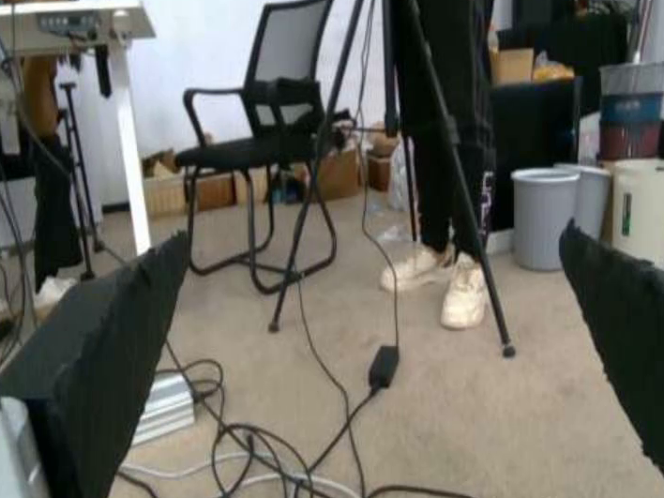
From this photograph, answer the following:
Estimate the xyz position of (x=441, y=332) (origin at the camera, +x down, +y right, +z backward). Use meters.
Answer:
(0.187, 0.325, -1.353)

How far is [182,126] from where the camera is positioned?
10.876 feet

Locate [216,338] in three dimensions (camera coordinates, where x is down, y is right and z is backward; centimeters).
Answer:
(21.1, -36.4, -144.9)

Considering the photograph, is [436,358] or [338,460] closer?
[338,460]

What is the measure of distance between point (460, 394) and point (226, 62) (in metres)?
2.783

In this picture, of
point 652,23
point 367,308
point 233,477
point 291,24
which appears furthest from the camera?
point 652,23

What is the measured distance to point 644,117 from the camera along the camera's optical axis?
174.2cm

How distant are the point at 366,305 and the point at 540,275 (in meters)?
0.654

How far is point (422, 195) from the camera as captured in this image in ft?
5.343

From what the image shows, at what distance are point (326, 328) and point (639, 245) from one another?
44.73 inches

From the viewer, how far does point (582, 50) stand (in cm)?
317.3

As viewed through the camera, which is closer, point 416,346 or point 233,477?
point 233,477

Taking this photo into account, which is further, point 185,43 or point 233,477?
point 185,43

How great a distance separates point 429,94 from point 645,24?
8.486 ft

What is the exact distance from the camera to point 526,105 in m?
1.854

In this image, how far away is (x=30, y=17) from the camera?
117.4 centimetres

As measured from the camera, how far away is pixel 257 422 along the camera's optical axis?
3.459 feet

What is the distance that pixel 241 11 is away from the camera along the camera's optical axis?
10.724 feet

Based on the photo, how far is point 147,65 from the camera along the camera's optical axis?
10.375ft

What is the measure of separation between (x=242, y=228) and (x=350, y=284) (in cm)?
105.7

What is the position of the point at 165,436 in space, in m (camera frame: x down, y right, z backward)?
(0.318, -0.375, -1.034)

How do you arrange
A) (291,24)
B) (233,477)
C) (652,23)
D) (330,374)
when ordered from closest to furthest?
(233,477), (330,374), (291,24), (652,23)

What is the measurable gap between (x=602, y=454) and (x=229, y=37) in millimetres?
3073
